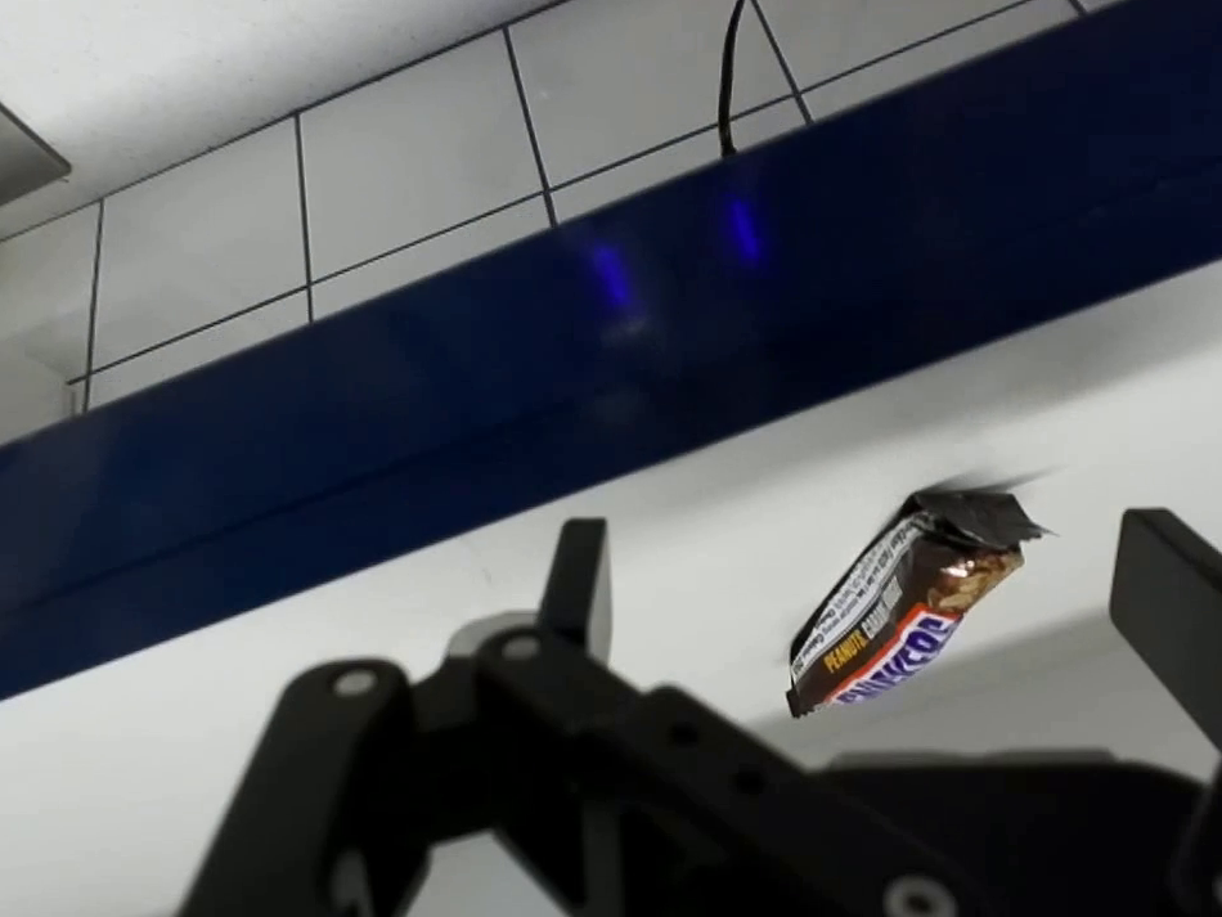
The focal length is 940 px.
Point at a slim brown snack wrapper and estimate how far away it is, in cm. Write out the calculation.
Location: (942, 554)
Edge pixels: (855, 560), (944, 644)
Apparent span = sqrt((944 - 855)^2 + (644 - 560)^2) = 122 px
True span: about 3.4 cm
Depth = focal length * true span / apparent span = 940 * 3.4 / 122 = 26.2 cm
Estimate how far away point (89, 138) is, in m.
0.812
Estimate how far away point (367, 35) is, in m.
0.793
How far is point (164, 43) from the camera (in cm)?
75.7
